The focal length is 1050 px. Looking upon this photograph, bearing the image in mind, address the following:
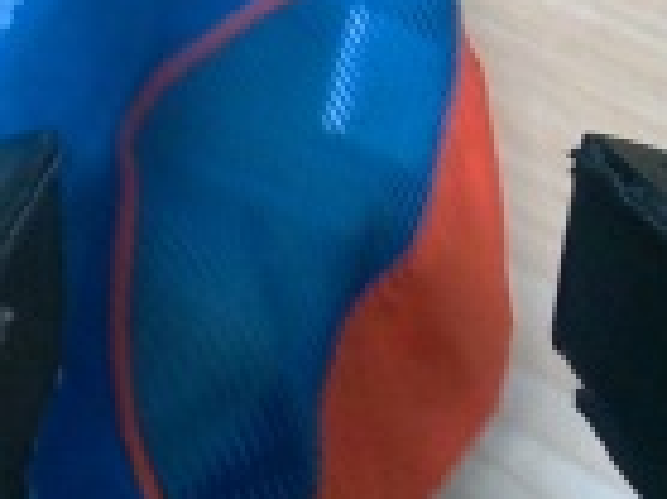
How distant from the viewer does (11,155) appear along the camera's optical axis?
0.307 feet

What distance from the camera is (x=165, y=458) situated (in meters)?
0.136

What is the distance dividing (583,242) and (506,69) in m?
0.147

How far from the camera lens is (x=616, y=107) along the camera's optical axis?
24.2 centimetres

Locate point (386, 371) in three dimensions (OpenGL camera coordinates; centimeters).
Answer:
(0.8, -2.0, -17.4)

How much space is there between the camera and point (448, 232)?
0.183 metres

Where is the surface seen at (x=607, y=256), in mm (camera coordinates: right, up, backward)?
(24, 0, -96)

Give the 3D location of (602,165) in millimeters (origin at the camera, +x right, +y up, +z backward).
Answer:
(24, 8, -99)

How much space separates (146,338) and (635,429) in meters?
0.067

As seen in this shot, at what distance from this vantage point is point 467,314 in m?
0.185

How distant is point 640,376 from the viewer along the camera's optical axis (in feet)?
0.299

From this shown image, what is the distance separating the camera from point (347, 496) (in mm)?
167

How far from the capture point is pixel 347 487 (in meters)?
0.167

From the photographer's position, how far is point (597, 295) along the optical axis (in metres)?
0.098

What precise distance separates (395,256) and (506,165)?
0.220 ft
